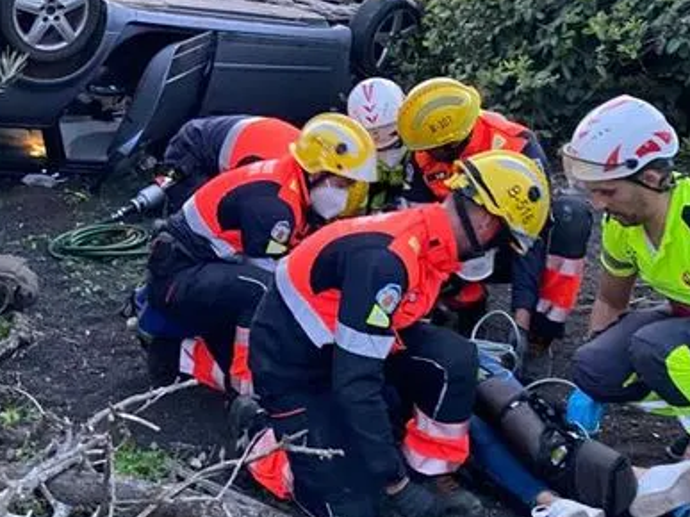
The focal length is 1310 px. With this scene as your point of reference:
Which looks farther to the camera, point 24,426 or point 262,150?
point 262,150

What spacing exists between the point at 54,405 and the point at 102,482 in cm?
104

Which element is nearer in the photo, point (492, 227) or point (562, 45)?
point (492, 227)

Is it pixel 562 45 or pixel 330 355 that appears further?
pixel 562 45

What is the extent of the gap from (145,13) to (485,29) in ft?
7.92

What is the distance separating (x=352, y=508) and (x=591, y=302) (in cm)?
218

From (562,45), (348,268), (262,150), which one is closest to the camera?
(348,268)

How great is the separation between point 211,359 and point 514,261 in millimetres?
1235

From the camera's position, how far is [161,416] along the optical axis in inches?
183

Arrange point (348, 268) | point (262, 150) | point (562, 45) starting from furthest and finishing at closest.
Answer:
1. point (562, 45)
2. point (262, 150)
3. point (348, 268)

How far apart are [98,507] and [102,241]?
3120mm

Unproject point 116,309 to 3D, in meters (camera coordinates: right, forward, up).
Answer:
(-0.99, 5.67, -0.22)

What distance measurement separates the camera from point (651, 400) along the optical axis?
170 inches

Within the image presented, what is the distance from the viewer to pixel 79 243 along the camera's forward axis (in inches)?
254

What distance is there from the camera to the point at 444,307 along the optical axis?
5.21 metres

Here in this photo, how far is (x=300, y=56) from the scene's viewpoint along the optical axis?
792cm

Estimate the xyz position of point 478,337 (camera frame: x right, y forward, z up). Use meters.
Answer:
(0.51, 5.14, -0.30)

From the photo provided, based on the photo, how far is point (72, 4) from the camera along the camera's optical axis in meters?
6.70

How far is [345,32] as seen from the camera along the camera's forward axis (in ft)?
27.4

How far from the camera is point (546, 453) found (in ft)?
13.2

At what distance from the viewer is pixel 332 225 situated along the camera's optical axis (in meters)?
4.01

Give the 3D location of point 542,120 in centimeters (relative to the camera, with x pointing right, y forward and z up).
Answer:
(117, 793, 82)

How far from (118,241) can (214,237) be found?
6.34 ft
